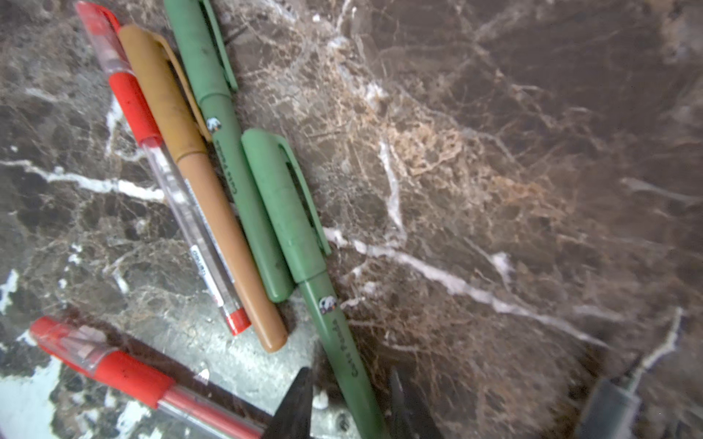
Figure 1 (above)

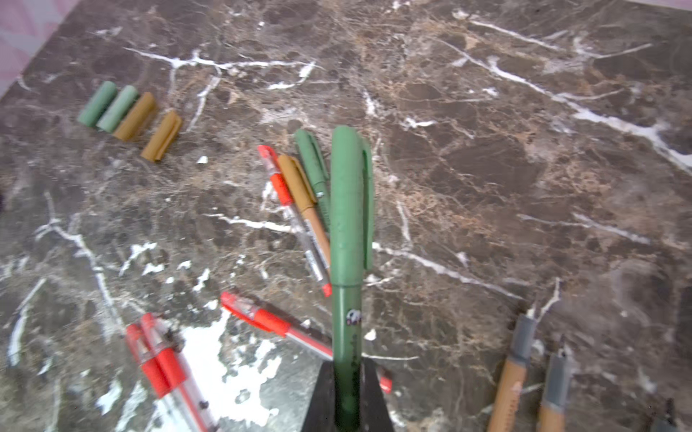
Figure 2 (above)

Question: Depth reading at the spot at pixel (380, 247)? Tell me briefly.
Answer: 201 mm.

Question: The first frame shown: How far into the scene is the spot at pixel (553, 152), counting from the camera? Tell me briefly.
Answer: Roughly 96 mm.

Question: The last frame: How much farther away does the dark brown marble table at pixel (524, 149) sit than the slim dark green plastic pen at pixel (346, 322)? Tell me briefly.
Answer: 119 mm, approximately.

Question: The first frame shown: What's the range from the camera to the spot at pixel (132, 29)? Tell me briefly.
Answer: 101 mm from the camera.

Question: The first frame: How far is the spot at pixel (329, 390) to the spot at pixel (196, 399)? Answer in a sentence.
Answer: It comes to 56 mm.

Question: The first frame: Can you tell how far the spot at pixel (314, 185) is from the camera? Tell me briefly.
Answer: Approximately 104 mm.

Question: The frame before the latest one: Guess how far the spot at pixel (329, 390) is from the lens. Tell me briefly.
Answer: About 102 mm.

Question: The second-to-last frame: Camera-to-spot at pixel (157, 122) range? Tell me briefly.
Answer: Somewhere near 101 mm.

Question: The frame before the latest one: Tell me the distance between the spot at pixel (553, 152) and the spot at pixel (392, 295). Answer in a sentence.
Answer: It's about 82 mm.

